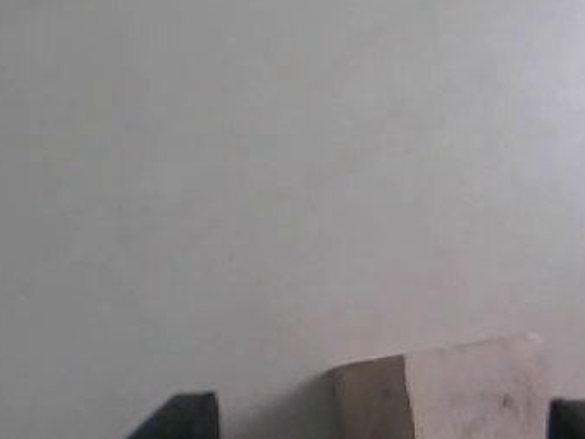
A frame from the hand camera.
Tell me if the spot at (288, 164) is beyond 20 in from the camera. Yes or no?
No.
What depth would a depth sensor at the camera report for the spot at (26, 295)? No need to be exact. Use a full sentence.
The z-distance from the camera to the spot at (26, 295) is 8 in.
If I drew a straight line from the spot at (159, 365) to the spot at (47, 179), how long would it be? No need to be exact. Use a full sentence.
distance from the spot at (159, 365) to the spot at (47, 179) is roughly 2 in
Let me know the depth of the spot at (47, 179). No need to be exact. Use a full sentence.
The distance from the camera to the spot at (47, 179) is 8 in.
